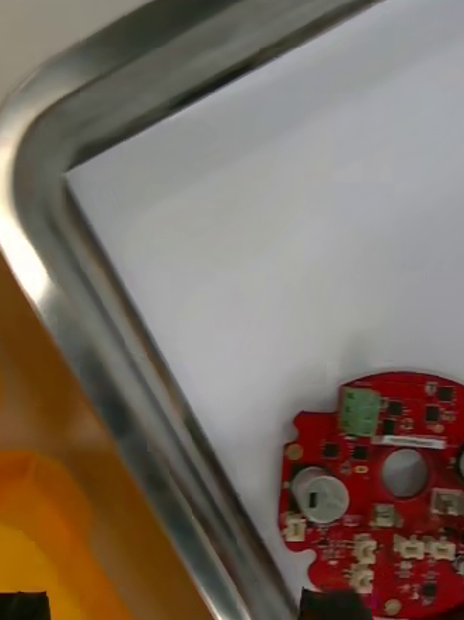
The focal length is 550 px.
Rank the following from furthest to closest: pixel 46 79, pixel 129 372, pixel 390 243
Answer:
pixel 390 243 > pixel 129 372 > pixel 46 79

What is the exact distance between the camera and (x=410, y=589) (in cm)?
20.2

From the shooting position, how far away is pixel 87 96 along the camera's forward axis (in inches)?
6.36

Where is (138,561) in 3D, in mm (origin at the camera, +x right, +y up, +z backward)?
(-36, -98, -206)

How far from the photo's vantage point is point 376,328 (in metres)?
0.20

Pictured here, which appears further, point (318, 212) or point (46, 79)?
point (318, 212)

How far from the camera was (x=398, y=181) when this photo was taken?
0.654ft

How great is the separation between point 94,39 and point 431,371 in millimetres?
157

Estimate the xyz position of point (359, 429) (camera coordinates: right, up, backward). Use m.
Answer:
(0.045, -0.043, -0.198)

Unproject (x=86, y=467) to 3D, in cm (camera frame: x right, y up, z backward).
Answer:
(-5.5, -5.9, -20.0)

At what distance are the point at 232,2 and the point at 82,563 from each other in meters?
0.19

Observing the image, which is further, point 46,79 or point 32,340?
point 32,340

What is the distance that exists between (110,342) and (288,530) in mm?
93

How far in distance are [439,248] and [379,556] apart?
112 mm

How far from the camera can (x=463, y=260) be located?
205 millimetres

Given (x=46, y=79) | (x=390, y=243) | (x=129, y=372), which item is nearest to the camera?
(x=46, y=79)

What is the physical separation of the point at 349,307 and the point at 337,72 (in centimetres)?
7.9

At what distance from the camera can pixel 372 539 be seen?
0.654 feet

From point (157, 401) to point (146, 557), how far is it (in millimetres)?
67

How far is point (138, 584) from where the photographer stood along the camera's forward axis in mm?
207

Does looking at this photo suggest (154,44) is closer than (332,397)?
Yes

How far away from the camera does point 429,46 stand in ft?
0.64

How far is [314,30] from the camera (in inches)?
7.47
